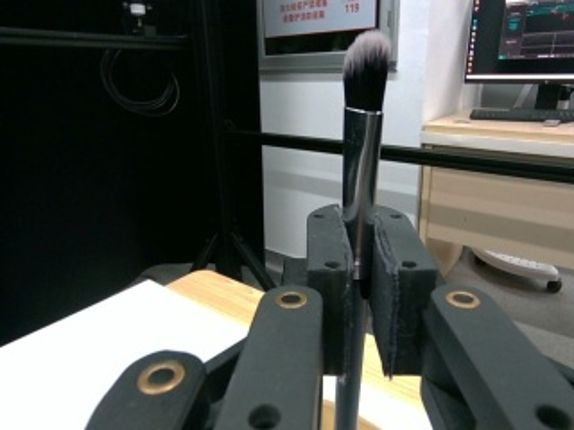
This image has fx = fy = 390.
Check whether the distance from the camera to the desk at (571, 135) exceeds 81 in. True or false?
false
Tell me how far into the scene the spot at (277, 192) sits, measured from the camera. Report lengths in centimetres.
183.5 cm
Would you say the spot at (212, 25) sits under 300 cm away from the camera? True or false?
true
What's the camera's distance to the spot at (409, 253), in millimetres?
83 mm
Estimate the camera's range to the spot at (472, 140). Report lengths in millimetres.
1164 mm
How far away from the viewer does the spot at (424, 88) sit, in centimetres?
123.1 cm
